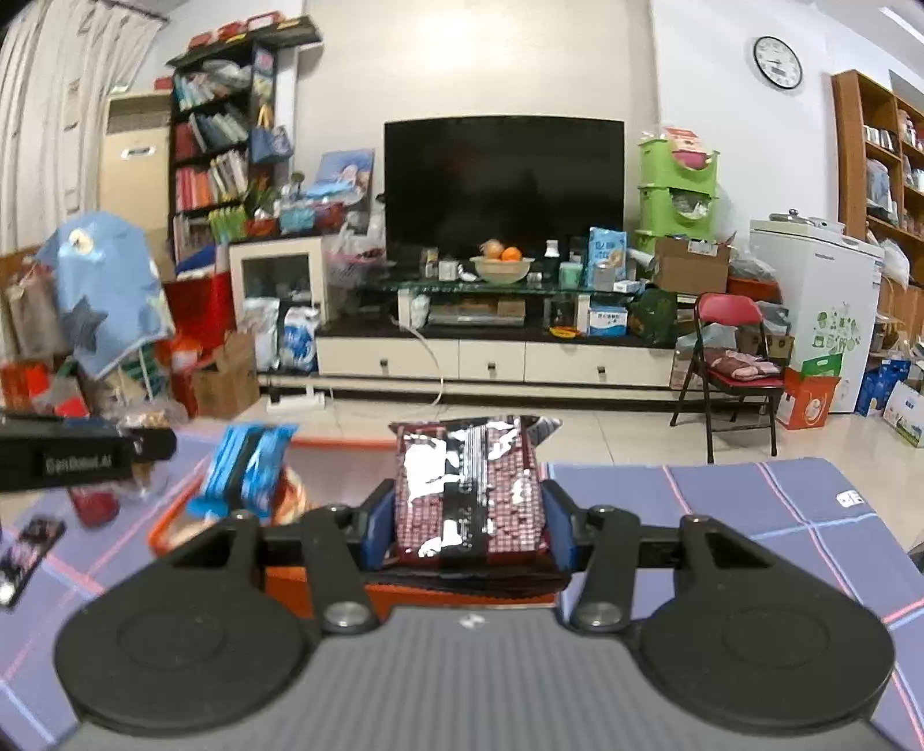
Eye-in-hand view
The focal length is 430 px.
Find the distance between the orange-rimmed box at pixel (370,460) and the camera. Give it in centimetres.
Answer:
38.1 cm.
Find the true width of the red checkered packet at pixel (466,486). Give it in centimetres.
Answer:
4.2 cm.
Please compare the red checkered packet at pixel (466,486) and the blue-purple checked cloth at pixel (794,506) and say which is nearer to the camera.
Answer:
The red checkered packet.
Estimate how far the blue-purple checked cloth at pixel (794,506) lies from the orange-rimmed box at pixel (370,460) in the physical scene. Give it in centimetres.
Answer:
49.4 cm.
